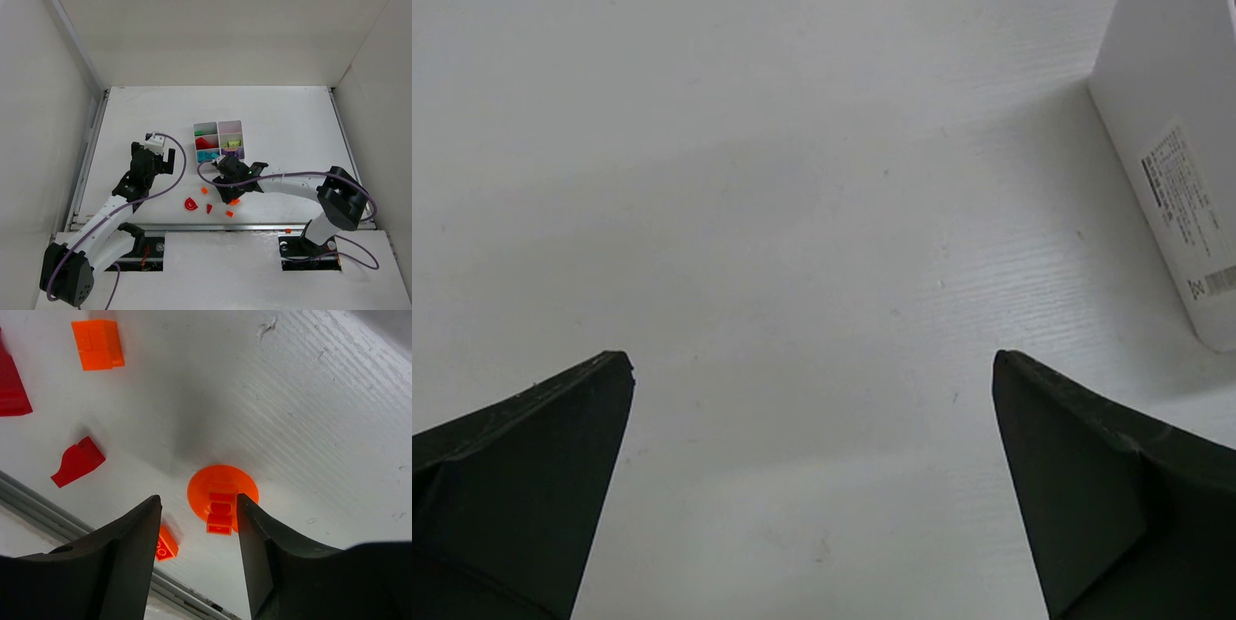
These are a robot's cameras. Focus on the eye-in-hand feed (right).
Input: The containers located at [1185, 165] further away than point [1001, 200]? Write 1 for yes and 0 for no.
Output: 0
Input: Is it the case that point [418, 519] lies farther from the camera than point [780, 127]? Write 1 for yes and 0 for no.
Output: 0
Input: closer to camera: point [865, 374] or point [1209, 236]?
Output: Point [1209, 236]
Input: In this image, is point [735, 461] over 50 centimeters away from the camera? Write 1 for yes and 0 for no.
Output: 0
